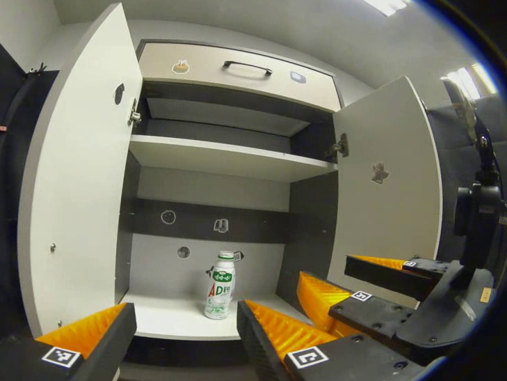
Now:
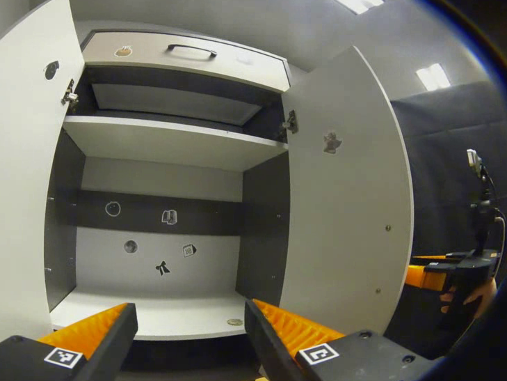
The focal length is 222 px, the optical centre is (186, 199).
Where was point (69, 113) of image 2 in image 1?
[133, 132]
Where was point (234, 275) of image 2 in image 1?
[276, 280]
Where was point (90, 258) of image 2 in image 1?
[143, 262]
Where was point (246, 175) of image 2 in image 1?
[293, 186]
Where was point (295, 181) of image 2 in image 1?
[341, 201]
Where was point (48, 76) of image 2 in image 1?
[117, 101]
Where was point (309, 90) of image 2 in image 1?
[361, 115]
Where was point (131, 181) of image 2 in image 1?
[186, 191]
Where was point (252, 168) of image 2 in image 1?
[300, 181]
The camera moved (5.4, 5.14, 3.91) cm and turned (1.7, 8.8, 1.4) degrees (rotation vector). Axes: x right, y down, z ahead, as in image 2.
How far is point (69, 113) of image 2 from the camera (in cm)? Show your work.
In image 1: (133, 132)
Lens distortion: too large to triangulate
Depth by eye ≈ 37.5 cm
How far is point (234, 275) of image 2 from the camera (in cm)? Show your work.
In image 1: (276, 280)
Lens distortion: too large to triangulate
Depth by eye ≈ 66.3 cm
